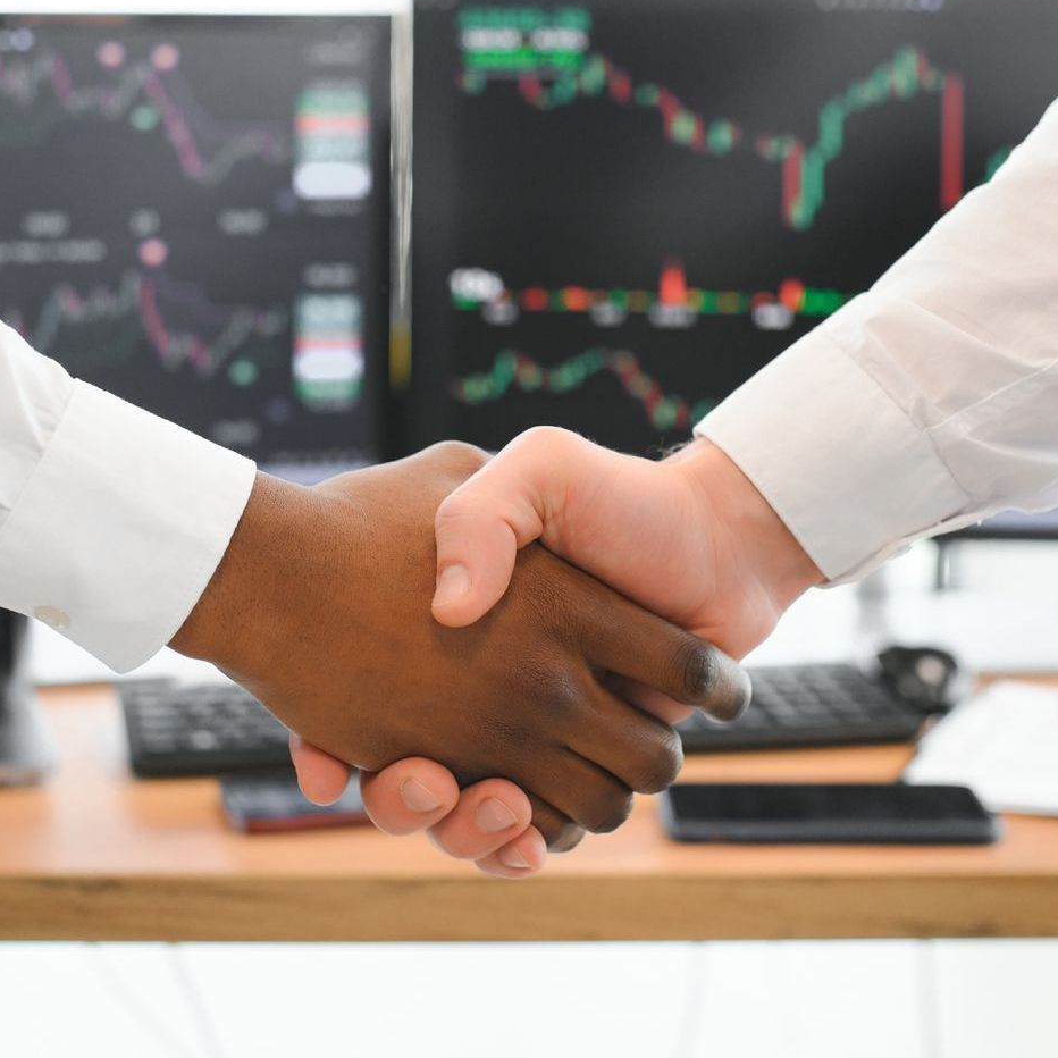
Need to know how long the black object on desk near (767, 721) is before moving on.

404 millimetres

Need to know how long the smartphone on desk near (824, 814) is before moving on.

153 millimetres

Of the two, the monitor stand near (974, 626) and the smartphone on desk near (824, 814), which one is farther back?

The monitor stand

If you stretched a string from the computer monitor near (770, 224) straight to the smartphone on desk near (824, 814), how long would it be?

420 millimetres

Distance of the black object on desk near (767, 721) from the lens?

1166 millimetres

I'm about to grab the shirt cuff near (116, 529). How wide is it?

93 millimetres

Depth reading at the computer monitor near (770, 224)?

1330 millimetres

